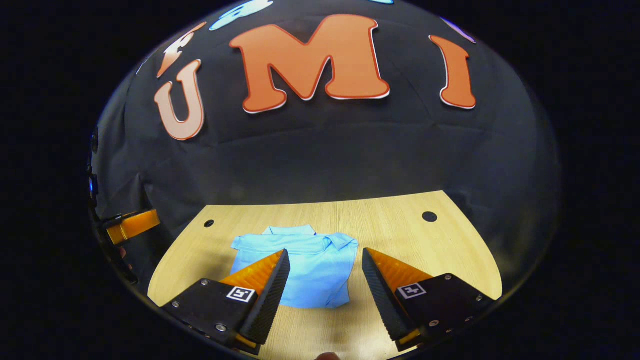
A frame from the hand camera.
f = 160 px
Out of pixel (399, 101) and pixel (206, 231), which one is the farther away? Tell me briefly.
Answer: Pixel (206, 231) is the farther one.
Please report the distance between the lens and pixel (361, 124). In cm, please. No need to be exact. Tell me briefly.
Answer: Approximately 35 centimetres.
Guess how far pixel (205, 186) is from the lens. In cm, please. No need to be exact. Tell me briefly.
Answer: Around 52 centimetres.
Could you estimate how far pixel (276, 96) is from the camera in cm? No need to be exact. Tell me briefly.
Answer: Roughly 31 centimetres from the viewpoint.
